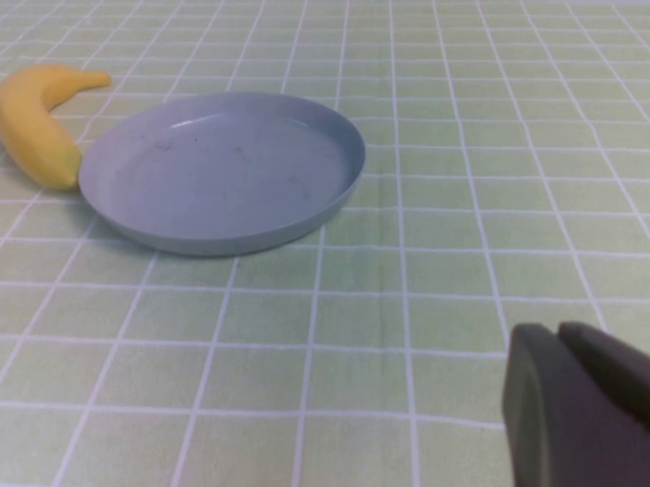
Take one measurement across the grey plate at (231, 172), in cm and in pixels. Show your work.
Real size ≈ 18.4 cm
Opposite edges: (79, 174), (360, 174)
Size in the image = 360 − 79 = 281 px
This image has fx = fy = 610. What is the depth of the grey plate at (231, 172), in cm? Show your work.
Distance = focal length × real size / size in the image = 610 × 18.4 / 281 = 39.9 cm
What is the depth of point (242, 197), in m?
0.406
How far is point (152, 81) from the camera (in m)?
0.554
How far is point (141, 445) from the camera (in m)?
0.271
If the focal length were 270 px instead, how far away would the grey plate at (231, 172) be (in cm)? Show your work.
Distance = focal length × real size / size in the image = 270 × 18.4 / 281 = 17.7 cm
